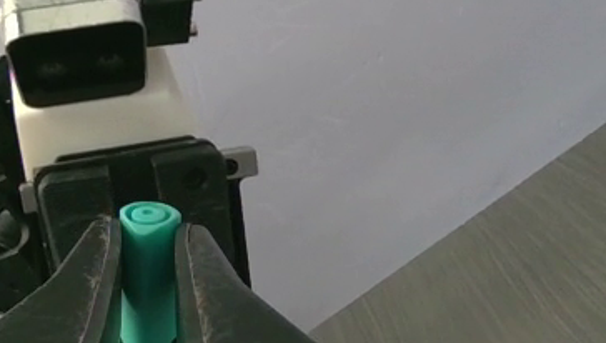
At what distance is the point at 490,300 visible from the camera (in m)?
0.630

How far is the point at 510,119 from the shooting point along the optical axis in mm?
787

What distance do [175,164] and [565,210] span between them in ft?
1.693

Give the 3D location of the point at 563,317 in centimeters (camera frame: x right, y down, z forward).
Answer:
(18.2, 10.4, 56.5)

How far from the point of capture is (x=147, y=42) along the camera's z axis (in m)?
0.223

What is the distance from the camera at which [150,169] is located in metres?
0.224

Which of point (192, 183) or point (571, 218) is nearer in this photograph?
point (192, 183)

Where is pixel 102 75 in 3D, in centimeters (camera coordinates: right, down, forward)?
(-6.3, -3.0, 21.9)

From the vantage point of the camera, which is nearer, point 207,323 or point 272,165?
point 207,323

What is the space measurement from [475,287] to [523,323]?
0.259 feet

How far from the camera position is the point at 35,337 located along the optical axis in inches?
3.16

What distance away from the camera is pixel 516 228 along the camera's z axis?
689 millimetres

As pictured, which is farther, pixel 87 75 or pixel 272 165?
pixel 272 165

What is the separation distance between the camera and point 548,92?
0.781 metres

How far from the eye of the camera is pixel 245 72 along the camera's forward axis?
2.452 ft

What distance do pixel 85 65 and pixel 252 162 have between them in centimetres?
6.5

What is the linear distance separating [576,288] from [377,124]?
10.59 inches

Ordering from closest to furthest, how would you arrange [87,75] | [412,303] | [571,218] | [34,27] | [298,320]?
1. [34,27]
2. [87,75]
3. [571,218]
4. [412,303]
5. [298,320]

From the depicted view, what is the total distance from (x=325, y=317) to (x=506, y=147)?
26.8cm

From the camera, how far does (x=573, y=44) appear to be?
2.524ft

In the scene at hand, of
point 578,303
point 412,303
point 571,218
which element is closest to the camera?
point 578,303

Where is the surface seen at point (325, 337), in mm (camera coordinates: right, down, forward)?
(19, 166, 746)

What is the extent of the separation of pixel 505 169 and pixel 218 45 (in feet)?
1.064
